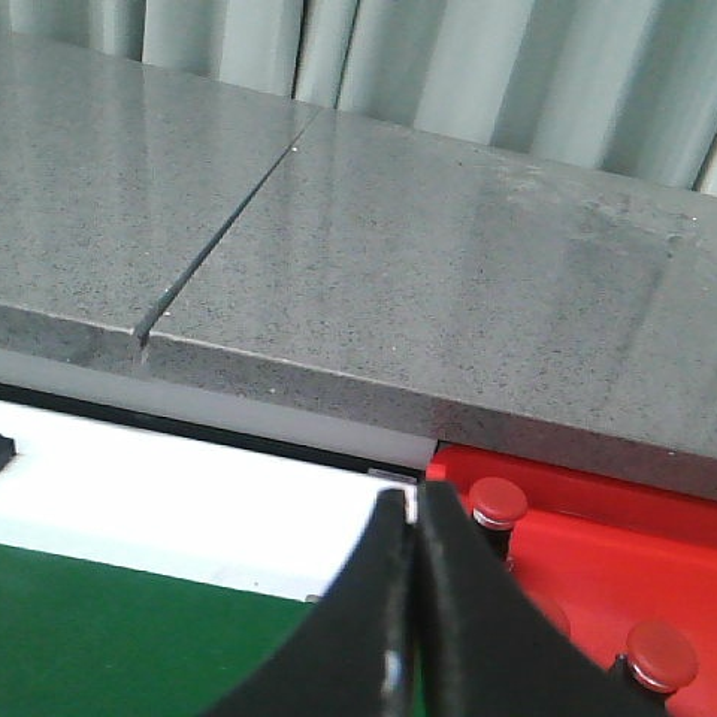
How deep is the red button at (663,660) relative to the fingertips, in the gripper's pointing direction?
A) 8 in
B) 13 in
A

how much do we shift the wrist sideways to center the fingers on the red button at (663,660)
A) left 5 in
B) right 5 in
B

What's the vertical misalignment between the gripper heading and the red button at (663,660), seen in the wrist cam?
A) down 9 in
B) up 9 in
A

